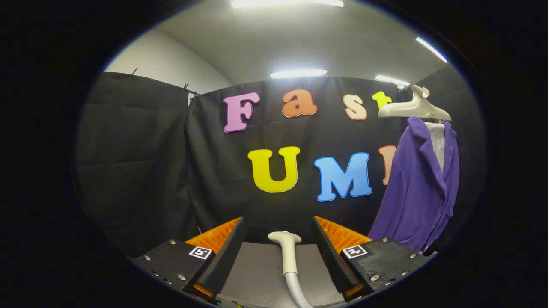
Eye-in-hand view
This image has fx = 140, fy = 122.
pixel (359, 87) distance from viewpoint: 86 centimeters
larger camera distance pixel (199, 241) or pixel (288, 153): pixel (288, 153)
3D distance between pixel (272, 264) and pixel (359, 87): 135 centimeters
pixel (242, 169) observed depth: 83 centimeters
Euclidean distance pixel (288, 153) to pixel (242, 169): 30 centimeters
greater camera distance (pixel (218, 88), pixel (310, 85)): pixel (218, 88)
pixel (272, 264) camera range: 29 centimeters
